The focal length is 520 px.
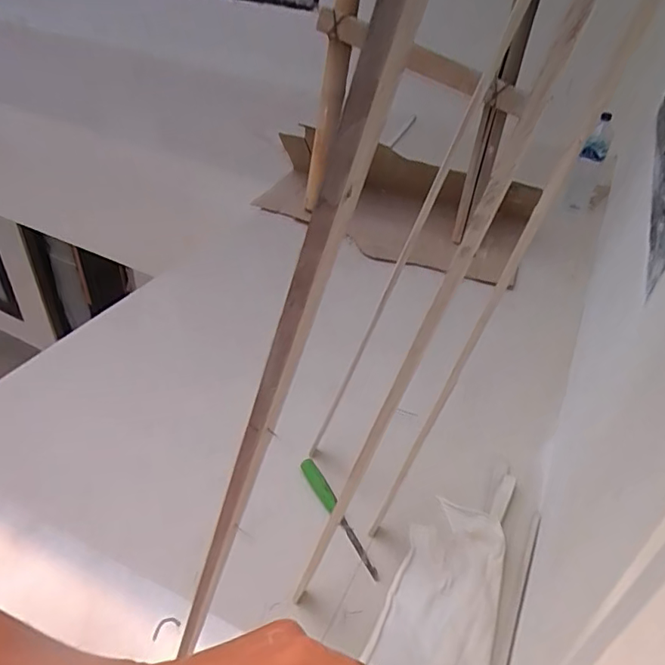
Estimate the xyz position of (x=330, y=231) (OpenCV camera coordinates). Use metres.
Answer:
(-0.001, -0.040, 0.208)

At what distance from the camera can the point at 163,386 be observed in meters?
1.17

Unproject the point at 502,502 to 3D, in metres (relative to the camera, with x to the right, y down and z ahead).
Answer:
(0.283, 0.284, 0.868)

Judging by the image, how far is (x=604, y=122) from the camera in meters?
1.58

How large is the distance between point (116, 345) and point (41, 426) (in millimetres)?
229

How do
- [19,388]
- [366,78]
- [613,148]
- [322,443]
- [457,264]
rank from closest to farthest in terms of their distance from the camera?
[366,78] → [457,264] → [322,443] → [19,388] → [613,148]

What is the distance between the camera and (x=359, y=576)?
0.79 metres

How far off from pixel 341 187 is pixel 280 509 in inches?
32.15

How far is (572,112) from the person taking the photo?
1.53m

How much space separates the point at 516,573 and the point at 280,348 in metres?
0.69

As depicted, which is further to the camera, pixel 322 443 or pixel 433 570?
pixel 322 443

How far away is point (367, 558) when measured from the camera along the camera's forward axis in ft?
2.61

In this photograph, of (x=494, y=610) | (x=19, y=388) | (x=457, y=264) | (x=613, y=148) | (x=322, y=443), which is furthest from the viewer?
(x=613, y=148)

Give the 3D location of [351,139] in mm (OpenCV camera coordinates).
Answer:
(7, -68, 183)

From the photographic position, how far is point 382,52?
0.16 metres

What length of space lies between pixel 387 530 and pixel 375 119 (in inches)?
29.91

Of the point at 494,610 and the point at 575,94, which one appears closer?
the point at 494,610

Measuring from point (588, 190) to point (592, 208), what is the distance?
0.08 m

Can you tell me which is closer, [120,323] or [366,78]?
[366,78]

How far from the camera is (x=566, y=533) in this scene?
660 millimetres

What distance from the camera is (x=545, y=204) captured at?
5.715 ft

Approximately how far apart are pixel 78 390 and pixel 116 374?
8.5 cm

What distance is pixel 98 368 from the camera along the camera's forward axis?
117.3 centimetres
